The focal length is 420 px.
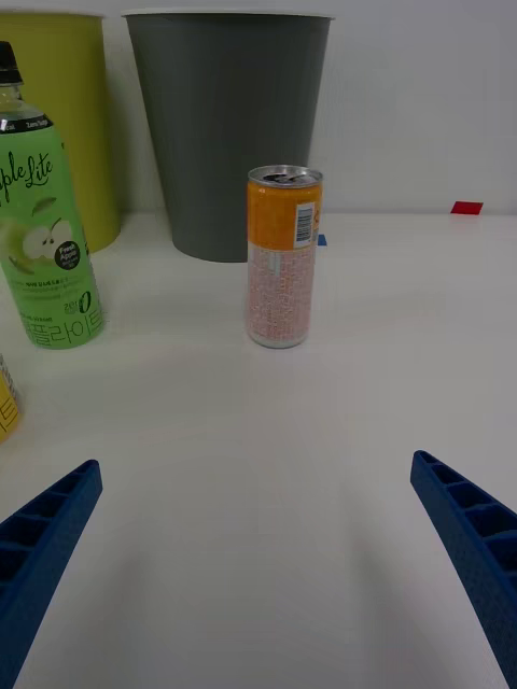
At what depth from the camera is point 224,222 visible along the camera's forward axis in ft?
1.482

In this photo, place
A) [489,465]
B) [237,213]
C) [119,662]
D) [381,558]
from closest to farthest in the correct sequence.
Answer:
[119,662]
[381,558]
[489,465]
[237,213]

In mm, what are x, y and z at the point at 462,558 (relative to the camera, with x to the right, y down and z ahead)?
(54, 55, 109)

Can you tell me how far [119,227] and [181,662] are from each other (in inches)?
19.19

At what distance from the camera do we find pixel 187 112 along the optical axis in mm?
385

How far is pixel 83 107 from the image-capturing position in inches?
16.36

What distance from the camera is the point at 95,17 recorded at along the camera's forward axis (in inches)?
15.70

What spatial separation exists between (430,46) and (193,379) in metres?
0.499

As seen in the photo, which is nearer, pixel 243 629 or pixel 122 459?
pixel 243 629

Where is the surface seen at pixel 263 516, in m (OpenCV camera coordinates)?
(0.003, 0.092, 0.227)

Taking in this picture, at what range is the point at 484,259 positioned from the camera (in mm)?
500

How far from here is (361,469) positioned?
25.2cm

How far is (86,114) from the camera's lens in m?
0.424

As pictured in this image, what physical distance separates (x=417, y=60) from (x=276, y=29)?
0.861 feet

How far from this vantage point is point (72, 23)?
1.212ft

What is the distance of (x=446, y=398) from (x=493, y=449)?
0.159ft

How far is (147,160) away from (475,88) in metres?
0.435

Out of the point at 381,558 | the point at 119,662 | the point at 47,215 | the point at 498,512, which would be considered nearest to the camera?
the point at 498,512

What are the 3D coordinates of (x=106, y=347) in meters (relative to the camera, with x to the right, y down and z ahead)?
(-0.124, 0.001, 0.347)

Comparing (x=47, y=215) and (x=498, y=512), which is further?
(x=47, y=215)

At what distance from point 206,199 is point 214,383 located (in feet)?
0.721

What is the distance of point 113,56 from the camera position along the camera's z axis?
49.5cm

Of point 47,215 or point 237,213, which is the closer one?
point 47,215
